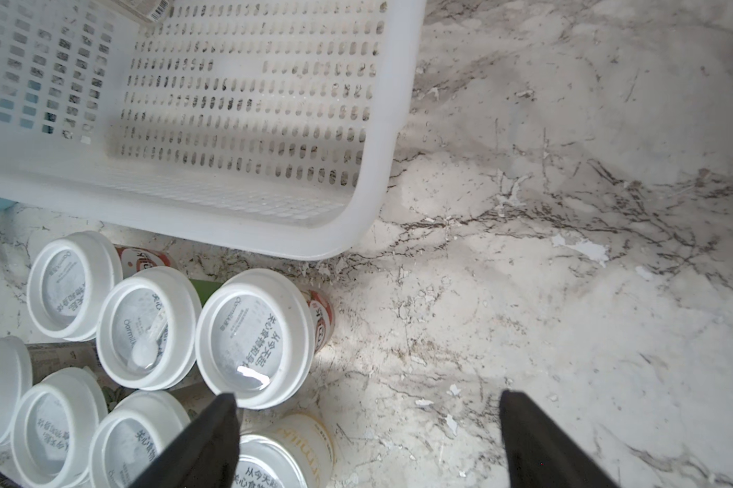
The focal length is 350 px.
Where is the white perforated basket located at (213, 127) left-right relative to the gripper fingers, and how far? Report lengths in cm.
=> 13 left
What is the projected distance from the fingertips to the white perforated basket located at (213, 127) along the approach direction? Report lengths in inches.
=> 10
